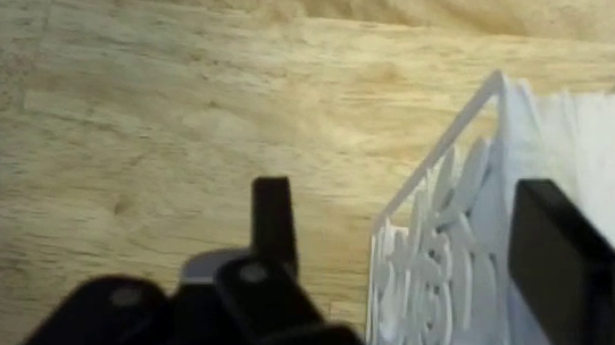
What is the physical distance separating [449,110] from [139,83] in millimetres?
141

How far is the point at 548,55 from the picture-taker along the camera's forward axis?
1.228 ft

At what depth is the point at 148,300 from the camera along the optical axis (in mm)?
117

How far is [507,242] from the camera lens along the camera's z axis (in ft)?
0.626

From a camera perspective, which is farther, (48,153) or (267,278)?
(48,153)

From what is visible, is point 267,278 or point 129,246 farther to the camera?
point 129,246

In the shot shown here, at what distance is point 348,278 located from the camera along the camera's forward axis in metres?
0.346

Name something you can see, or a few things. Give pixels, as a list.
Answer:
- holder [443, 272]

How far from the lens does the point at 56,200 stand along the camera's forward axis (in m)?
0.362

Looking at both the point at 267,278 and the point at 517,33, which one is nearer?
the point at 267,278

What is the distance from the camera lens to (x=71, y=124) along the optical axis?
37.4cm

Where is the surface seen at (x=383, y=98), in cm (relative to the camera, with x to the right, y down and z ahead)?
(3.3, -3.3, 37.1)

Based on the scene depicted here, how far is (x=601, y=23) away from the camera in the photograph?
14.89 inches

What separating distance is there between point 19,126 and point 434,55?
192 mm

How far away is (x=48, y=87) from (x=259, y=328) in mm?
301

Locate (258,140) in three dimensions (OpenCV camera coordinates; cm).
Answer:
(-2.2, -1.5, 36.8)

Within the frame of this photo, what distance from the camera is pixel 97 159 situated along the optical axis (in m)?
0.368

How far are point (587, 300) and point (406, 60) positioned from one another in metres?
0.250
